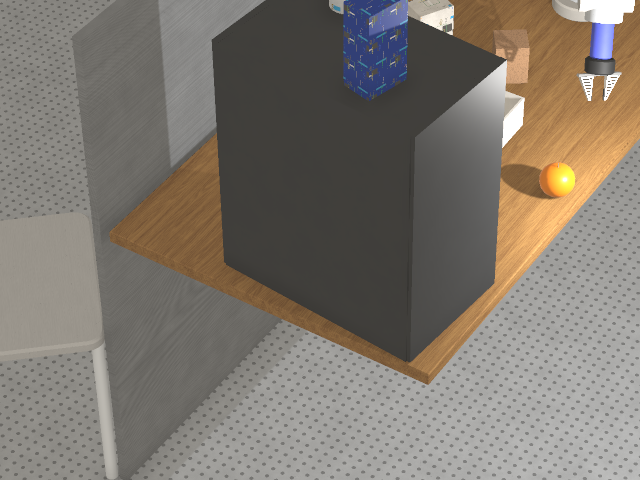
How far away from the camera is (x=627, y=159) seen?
19.235ft

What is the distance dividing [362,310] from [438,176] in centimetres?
37.1

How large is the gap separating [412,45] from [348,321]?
1.893ft

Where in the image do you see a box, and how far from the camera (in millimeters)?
[514,52], 4805 millimeters

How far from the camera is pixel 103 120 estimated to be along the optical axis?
171.76 inches

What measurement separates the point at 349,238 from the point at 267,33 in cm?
41.4

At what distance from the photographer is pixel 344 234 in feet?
13.522

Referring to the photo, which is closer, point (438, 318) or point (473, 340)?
point (438, 318)

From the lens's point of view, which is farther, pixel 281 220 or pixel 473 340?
pixel 473 340

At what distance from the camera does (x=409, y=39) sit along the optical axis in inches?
159.67

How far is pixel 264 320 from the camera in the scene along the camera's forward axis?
17.513ft

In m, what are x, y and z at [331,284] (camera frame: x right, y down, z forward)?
(0.022, 0.086, 4.236)

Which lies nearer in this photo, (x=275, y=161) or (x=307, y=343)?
(x=275, y=161)

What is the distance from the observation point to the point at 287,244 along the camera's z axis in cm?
425.7

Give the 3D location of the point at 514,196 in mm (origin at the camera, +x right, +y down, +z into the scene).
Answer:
(407, -91, 4578)

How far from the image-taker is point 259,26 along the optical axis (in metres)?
4.091

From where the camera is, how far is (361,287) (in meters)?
4.179

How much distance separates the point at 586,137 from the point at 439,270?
2.376 feet
